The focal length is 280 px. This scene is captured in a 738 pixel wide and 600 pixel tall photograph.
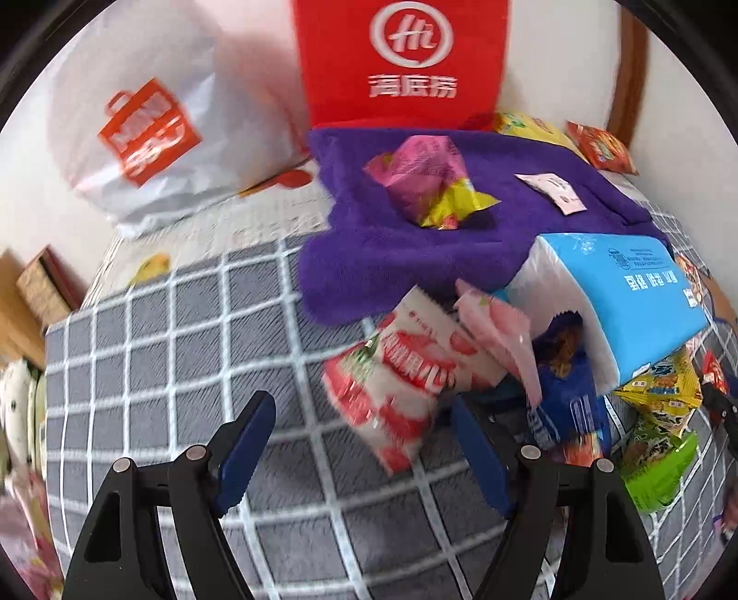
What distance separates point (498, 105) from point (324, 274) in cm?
46.9

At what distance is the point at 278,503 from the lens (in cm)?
10.8

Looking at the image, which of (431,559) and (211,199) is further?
(211,199)

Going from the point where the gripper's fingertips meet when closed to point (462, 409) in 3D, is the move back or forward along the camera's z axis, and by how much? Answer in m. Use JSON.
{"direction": "back", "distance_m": 0.030}

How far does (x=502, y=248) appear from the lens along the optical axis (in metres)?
0.144

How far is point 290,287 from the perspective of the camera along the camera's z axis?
0.563ft

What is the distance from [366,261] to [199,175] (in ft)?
0.703

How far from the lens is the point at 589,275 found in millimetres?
103

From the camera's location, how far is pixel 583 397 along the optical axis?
0.271ft

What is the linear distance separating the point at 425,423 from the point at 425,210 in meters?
0.138

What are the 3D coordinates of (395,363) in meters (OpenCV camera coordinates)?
(0.014, 0.020, 0.128)

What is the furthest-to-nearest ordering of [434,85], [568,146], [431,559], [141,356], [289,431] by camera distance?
[568,146] > [434,85] > [141,356] > [289,431] > [431,559]

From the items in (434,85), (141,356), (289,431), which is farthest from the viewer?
(434,85)

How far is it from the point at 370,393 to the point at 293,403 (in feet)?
0.137

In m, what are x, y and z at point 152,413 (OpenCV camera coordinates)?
(-0.129, 0.057, 0.131)

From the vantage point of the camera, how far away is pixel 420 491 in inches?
4.33

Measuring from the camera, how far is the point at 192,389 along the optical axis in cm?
14.0

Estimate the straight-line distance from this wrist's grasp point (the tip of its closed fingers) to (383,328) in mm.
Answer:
35

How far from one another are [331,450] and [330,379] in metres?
0.035

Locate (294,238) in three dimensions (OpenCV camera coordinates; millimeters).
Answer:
(-50, -60, 195)

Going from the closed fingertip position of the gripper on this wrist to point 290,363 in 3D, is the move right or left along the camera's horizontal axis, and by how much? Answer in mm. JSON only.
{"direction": "left", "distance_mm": 39}

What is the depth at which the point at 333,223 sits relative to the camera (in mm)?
178

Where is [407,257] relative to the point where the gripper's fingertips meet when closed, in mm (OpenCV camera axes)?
(22, -66, 9)

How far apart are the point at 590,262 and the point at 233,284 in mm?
213

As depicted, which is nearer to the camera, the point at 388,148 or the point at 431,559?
the point at 431,559

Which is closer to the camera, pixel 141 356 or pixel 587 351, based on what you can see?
pixel 587 351

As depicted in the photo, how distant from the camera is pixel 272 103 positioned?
219 millimetres
